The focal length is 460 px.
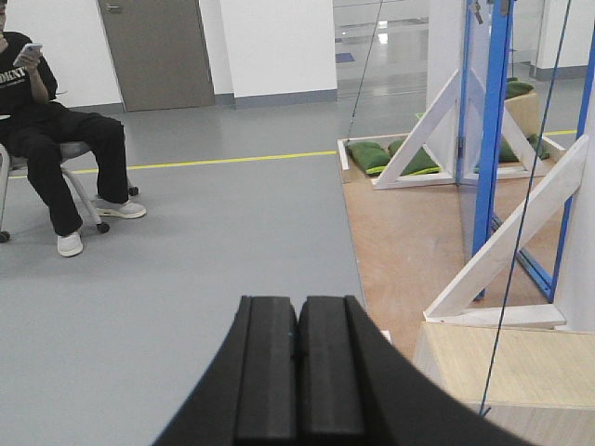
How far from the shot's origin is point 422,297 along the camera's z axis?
1.598 m

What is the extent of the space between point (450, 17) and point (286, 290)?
1557 millimetres

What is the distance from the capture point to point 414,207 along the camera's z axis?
2.206 metres

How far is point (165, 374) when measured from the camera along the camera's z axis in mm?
1406

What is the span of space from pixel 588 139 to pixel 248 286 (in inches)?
47.59

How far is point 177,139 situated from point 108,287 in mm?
2062

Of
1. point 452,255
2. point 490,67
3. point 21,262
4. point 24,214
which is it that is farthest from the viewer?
point 24,214

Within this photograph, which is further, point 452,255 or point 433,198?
point 433,198

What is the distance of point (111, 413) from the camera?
50.90 inches

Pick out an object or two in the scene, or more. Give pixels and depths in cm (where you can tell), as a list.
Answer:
- seated person (56, 139)
- blue door (487, 139): 130.2 cm

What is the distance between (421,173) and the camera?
2511 millimetres

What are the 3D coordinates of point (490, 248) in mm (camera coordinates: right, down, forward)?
(556, 115, 1323)

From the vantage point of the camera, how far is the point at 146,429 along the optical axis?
48.48 inches

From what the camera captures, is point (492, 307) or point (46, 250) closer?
point (492, 307)

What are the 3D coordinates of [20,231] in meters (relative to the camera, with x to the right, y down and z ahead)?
(-1.446, 0.123, 2.430)

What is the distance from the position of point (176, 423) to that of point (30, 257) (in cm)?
243.5

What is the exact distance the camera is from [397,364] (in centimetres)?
8.8

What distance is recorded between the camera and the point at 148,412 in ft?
4.214
